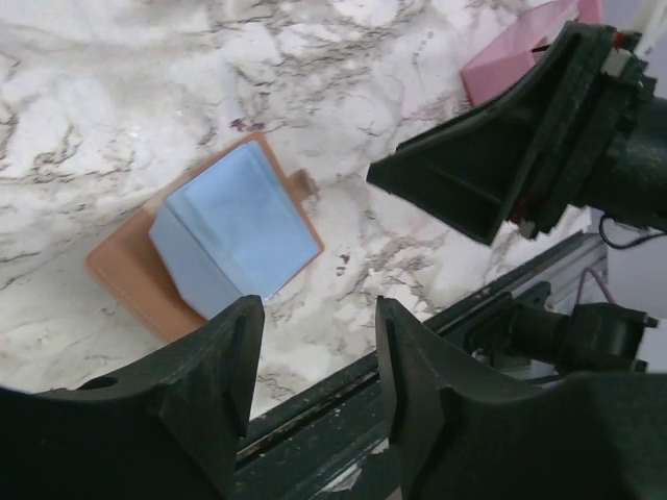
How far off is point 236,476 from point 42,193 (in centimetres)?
23.0

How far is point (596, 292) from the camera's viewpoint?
27.76 inches

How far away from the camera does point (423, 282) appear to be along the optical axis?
0.412 meters

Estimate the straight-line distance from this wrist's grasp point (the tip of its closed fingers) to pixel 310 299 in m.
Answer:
0.178

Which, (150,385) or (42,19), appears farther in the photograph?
(42,19)

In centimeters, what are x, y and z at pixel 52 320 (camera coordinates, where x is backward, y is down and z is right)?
(-21.9, 3.5, -15.4)

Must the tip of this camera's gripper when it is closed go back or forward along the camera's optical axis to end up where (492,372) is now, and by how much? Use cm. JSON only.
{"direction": "back", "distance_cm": 6.7}

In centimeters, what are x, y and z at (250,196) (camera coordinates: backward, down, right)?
(-27.1, -3.9, -5.7)

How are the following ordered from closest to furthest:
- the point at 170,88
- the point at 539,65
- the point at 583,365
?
the point at 539,65 → the point at 170,88 → the point at 583,365

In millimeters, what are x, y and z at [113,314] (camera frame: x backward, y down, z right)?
(-238, 35, -131)

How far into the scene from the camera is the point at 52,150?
213 millimetres

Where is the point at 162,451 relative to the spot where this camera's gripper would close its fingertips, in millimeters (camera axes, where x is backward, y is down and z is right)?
(76, 17, -25)

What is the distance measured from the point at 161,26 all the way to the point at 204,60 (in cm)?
3.0

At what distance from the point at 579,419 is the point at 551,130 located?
0.546ft

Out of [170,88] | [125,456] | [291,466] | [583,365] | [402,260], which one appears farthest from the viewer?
[583,365]

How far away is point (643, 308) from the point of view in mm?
672

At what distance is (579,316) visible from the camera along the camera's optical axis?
0.442 m

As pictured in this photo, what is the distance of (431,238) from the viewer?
0.414 m

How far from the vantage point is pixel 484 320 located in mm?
485

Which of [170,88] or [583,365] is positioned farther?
[583,365]

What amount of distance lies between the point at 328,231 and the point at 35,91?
20.4cm

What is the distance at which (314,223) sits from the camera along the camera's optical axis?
322 millimetres

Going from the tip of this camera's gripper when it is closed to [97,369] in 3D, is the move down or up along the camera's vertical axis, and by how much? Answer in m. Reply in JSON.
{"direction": "down", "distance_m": 0.048}

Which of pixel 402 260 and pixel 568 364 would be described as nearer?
pixel 402 260

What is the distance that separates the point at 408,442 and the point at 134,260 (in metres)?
0.197

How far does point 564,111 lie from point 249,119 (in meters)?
0.193

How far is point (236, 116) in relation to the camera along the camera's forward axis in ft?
0.898
